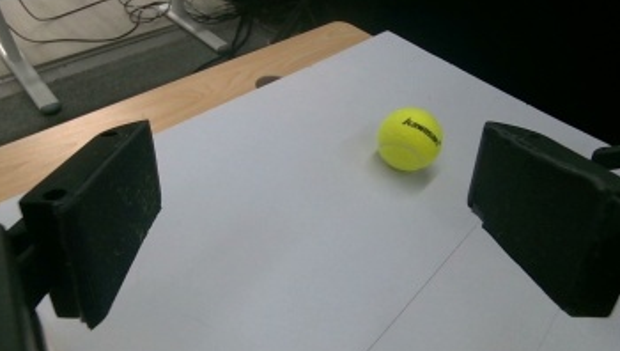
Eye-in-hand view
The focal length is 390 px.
The distance between the lens and the ball located at (411, 139) is 0.385 m.
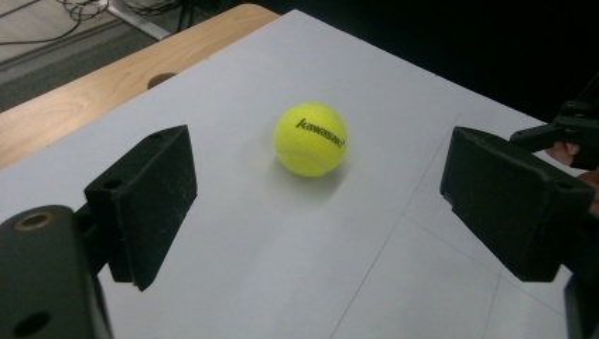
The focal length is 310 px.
The distance between the lens and the ball located at (311, 140) is 0.250 m.
